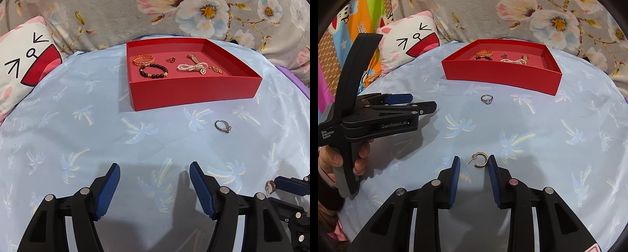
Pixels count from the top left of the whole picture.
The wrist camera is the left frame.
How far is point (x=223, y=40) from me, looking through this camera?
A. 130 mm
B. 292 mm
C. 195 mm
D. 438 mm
D. 438 mm
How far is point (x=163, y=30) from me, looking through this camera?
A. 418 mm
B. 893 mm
A. 418 mm
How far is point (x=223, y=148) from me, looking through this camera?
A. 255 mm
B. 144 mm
B. 144 mm
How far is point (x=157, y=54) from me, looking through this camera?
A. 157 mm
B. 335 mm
B. 335 mm
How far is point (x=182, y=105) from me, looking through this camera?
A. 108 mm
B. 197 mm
B. 197 mm
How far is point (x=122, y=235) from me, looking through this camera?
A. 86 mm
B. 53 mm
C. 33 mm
A. 86 mm
